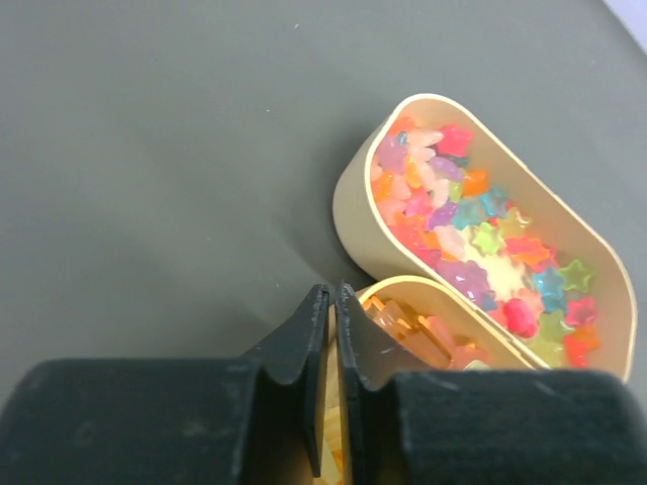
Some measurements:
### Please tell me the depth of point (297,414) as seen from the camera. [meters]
~0.051 meters

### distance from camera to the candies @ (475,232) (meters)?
~0.237 meters

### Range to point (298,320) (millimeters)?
~105 millimeters

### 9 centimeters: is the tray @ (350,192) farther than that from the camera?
yes

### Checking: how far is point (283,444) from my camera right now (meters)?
~0.056 meters

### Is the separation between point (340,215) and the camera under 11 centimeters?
no

